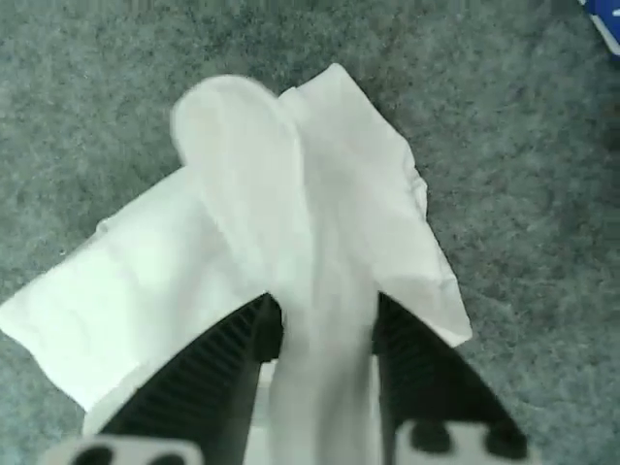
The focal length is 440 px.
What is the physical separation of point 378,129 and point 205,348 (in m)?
0.109

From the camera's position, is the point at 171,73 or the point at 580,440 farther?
the point at 580,440

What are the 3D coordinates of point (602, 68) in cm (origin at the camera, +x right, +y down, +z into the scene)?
(12.2, -6.9, 18.4)

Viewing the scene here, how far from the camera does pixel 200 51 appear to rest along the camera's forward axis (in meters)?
0.185

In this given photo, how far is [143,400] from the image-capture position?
0.285 ft

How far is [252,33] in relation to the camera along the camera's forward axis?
0.602 feet

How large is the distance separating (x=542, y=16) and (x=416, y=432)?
0.589ft

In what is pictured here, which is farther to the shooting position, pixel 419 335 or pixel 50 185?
pixel 50 185

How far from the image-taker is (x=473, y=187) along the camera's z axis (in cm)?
19.3

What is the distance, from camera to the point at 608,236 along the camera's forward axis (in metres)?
0.196

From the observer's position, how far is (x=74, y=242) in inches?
7.84

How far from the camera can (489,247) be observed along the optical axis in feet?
0.648

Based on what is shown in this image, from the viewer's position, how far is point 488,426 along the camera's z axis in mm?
78

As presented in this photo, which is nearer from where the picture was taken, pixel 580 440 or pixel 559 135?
pixel 559 135

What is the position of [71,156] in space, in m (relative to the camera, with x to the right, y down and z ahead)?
(-0.105, -0.033, 0.193)

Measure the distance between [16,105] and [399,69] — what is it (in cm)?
16.5

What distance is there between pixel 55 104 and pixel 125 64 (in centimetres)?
3.5
